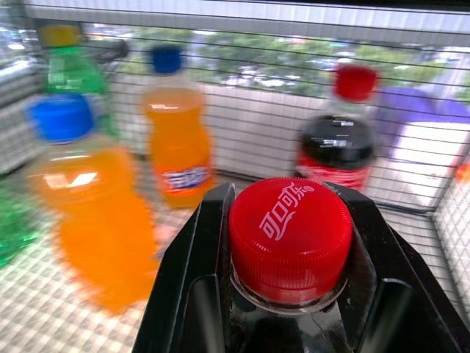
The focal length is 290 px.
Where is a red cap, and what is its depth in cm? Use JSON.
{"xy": [290, 235], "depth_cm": 6.6}
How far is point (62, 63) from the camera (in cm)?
29.4
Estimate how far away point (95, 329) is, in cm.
22.6
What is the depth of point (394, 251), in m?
0.063
